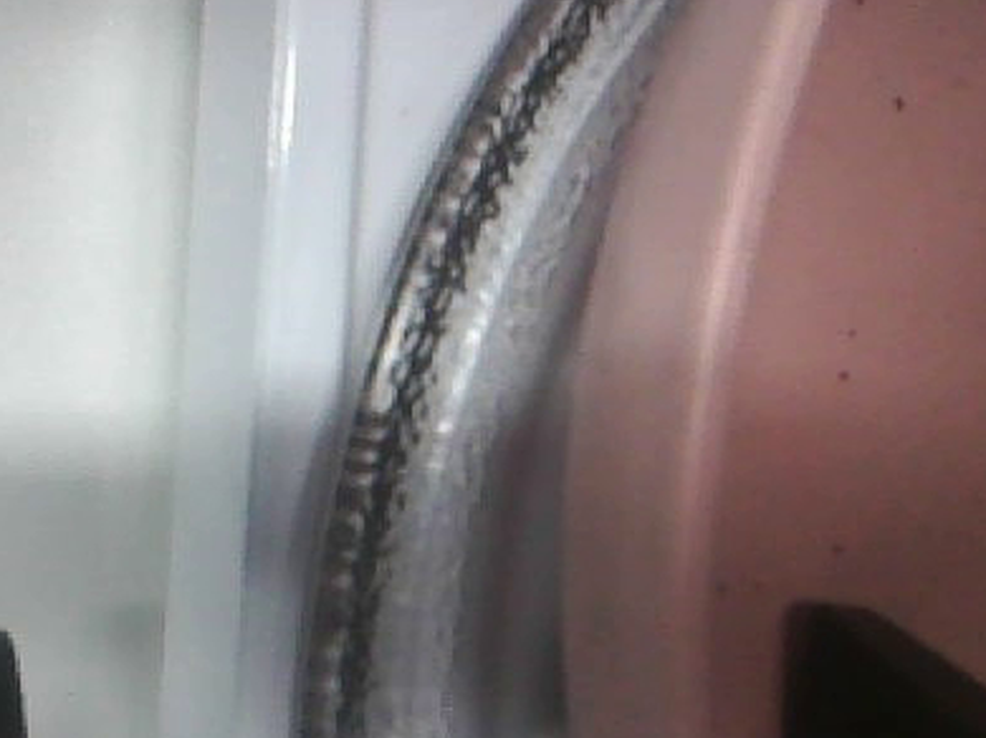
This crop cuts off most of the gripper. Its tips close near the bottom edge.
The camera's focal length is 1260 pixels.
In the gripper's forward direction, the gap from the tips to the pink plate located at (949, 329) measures 2.0cm.
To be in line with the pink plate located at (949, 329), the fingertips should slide 5.7cm right.
